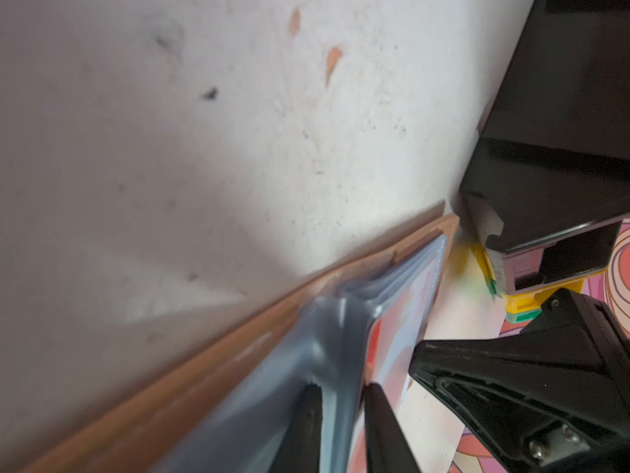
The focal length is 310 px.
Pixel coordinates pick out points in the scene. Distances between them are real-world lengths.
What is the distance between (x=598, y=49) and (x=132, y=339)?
0.677 ft

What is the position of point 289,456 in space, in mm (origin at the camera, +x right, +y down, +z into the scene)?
(-5, 44, 68)

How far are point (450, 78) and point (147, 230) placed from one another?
0.109 meters

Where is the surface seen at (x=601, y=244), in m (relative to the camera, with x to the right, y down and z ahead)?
(0.193, 0.005, 0.192)

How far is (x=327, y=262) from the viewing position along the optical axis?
8.7 centimetres

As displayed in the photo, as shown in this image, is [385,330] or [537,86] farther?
[537,86]

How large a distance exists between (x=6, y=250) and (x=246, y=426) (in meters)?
0.059

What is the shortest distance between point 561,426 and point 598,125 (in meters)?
0.122

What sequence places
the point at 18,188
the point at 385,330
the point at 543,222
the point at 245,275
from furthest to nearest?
the point at 543,222, the point at 385,330, the point at 245,275, the point at 18,188

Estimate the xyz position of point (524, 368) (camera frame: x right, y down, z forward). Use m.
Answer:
(0.090, 0.053, 0.128)

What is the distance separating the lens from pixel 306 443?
0.072 meters

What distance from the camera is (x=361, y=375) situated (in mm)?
92

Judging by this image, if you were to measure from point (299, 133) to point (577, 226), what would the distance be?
0.121 metres

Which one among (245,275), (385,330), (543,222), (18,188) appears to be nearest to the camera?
(18,188)

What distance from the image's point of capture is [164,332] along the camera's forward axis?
0.058 metres

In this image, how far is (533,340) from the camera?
0.445 feet

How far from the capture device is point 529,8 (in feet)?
0.513

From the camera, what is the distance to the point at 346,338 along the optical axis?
9.1 centimetres

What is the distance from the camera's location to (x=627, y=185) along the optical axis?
0.111m

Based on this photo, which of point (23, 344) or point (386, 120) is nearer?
point (23, 344)

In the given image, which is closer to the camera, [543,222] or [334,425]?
[334,425]

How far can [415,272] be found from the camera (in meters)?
0.107

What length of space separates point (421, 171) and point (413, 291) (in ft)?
0.137
